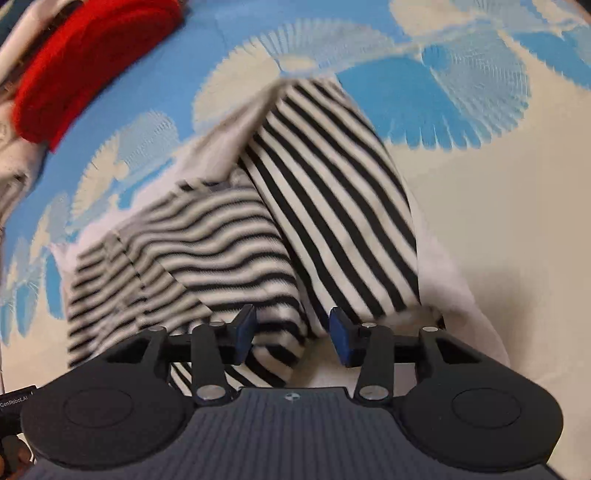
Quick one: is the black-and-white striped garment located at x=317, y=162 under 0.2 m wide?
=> Yep
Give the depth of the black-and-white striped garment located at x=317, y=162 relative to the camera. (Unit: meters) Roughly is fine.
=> 0.23 m
